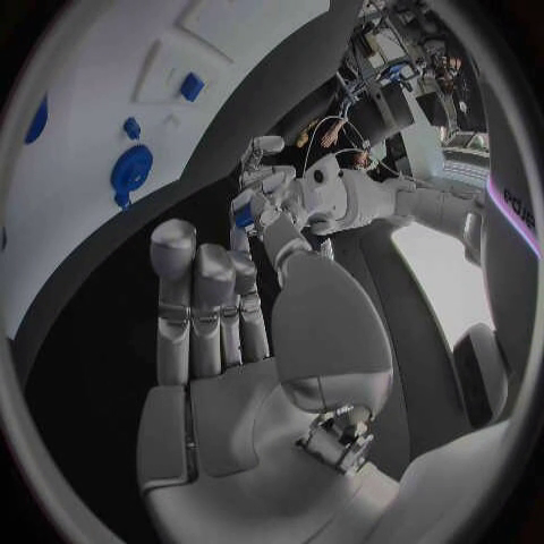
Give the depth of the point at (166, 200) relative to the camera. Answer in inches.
I'd estimate 12.8 inches.
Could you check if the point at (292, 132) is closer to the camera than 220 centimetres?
Yes.
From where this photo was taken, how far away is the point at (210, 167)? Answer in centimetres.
The depth is 41.3 centimetres.
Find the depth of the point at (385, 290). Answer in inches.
Around 59.2 inches.
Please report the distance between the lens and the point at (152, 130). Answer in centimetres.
Roughly 12.2 centimetres from the viewpoint.
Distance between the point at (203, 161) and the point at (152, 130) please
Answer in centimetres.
Close to 23.9 centimetres.
